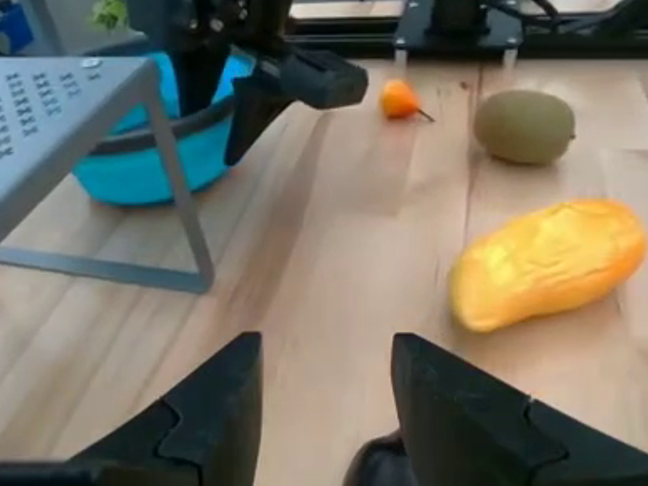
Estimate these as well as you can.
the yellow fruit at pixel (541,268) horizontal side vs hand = right
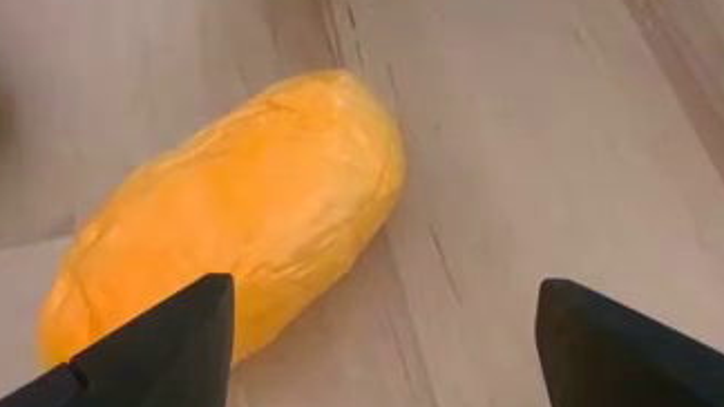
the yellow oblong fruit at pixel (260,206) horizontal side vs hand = left
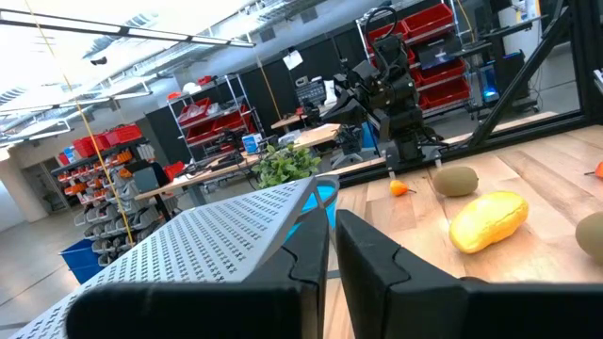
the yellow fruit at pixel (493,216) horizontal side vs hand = right
